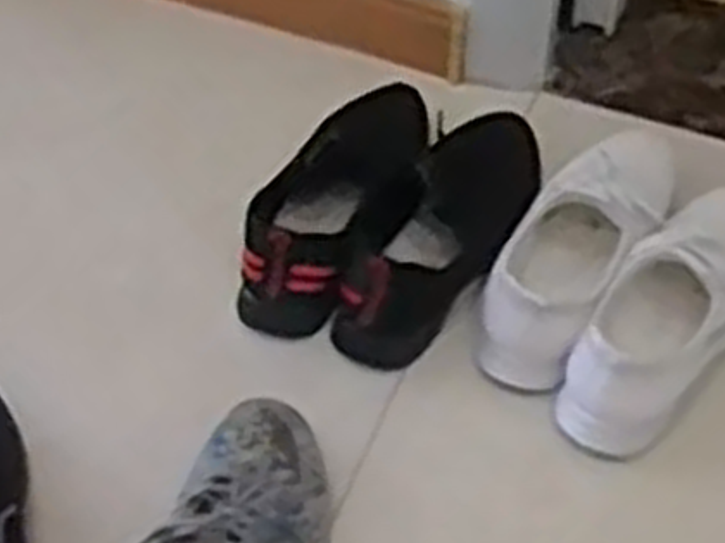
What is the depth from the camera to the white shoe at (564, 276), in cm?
103.1
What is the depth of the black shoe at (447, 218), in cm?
105.6
